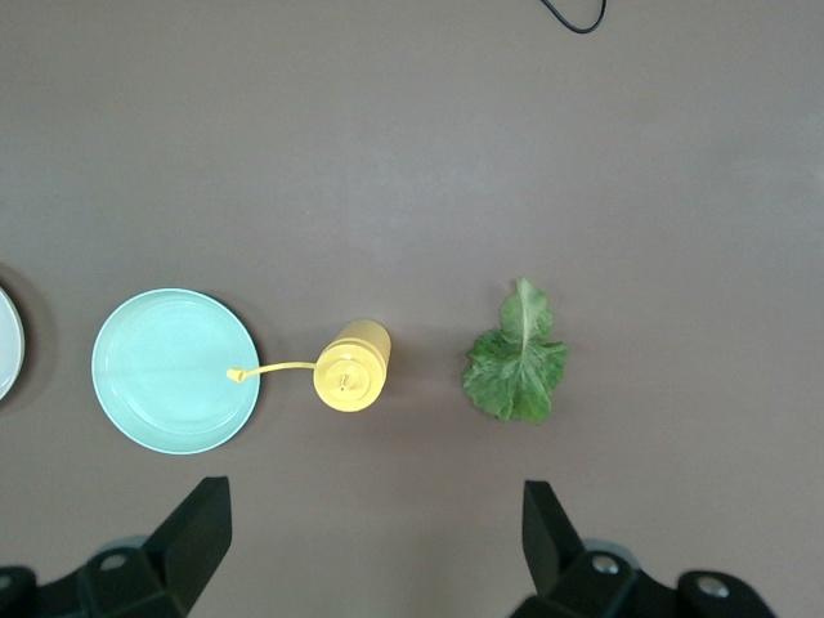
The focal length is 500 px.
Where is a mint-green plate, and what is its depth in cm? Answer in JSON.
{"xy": [168, 346], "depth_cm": 59.4}
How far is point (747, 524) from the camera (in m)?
0.62
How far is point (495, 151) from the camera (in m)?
0.57
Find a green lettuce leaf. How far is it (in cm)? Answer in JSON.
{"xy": [513, 372], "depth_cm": 58.8}
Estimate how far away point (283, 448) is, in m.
0.62
